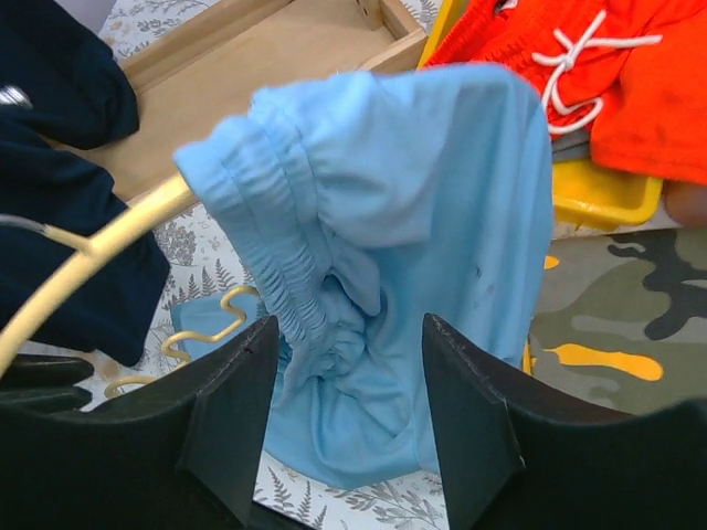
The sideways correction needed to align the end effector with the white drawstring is 19.8 cm right.
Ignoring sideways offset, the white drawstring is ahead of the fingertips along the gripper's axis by 33.0 cm.
